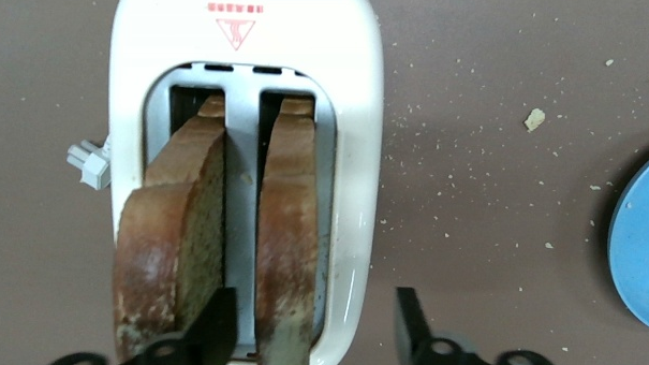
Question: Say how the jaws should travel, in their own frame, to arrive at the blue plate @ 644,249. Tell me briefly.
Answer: Shift 28 centimeters right, 4 centimeters down and 20 centimeters forward.

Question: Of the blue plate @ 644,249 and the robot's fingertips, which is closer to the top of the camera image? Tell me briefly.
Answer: The blue plate @ 644,249 is nearer the top of the camera image than the robot's fingertips.

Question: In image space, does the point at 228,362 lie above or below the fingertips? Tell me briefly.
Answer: The point at 228,362 appears below the fingertips in the picture.

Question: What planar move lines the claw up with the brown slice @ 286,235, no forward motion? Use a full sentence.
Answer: The alignment correction needed for the brown slice @ 286,235 in the gripper frame is 1 centimeter left and 4 centimeters up.

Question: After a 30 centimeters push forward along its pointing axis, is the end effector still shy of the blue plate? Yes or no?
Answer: No.

